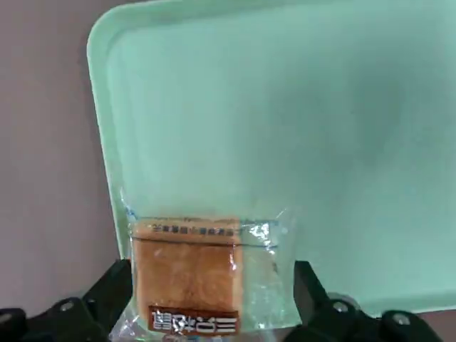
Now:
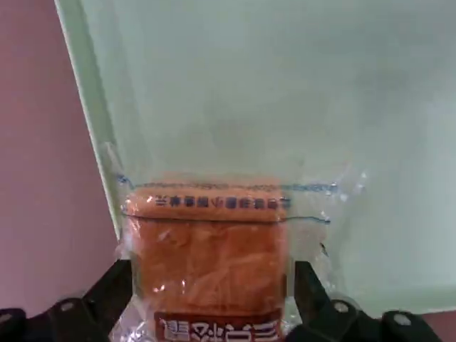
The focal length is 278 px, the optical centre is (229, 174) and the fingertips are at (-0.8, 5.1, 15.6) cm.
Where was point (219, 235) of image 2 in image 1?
[195, 253]
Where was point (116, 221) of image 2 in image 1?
[119, 231]
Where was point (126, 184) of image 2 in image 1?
[133, 216]
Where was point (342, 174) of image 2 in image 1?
[280, 212]
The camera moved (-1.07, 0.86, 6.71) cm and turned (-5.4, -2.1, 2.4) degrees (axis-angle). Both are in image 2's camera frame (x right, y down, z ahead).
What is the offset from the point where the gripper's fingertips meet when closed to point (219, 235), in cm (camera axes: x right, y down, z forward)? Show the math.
Match in image 1: (195, 253)
Lens distortion: small, but the point shifts too little to triangulate reliably
Estimated depth ~ 12.3 cm
Right of the camera = (x - centre x) * depth / focal length = (219 - 229) * 12.3 / 278 = -0.4 cm
Down from the camera = (y - centre y) * depth / focal length = (235 - 174) * 12.3 / 278 = 2.7 cm
Offset = (right, down, depth) - fingertips = (-0.4, 2.7, 12.3) - (-0.8, 5.1, 15.6) = (0.4, -2.4, -3.3) cm
If I closed now, would that point be between the fingertips? no
